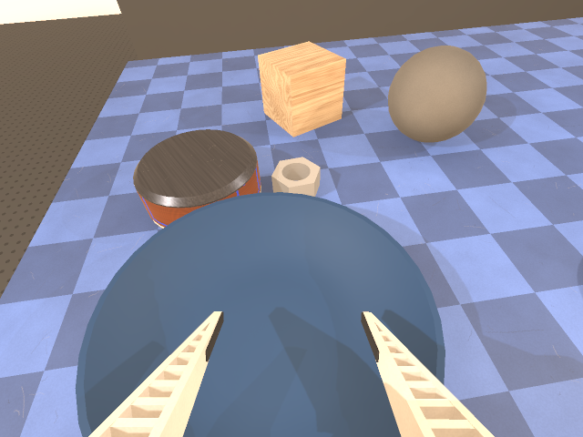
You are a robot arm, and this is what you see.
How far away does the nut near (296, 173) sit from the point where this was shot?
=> The distance between the lens and the nut near (296, 173) is 25.0 centimetres.
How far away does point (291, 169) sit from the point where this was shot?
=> The distance between the lens and point (291, 169) is 24.6 centimetres.
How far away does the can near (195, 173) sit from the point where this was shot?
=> The distance between the lens and the can near (195, 173) is 20.9 centimetres.
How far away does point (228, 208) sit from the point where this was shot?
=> The distance between the lens and point (228, 208) is 19.6 centimetres.
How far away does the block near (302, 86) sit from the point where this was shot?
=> The distance between the lens and the block near (302, 86) is 26.9 centimetres.
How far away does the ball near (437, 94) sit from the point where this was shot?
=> The distance between the lens and the ball near (437, 94) is 23.0 centimetres.
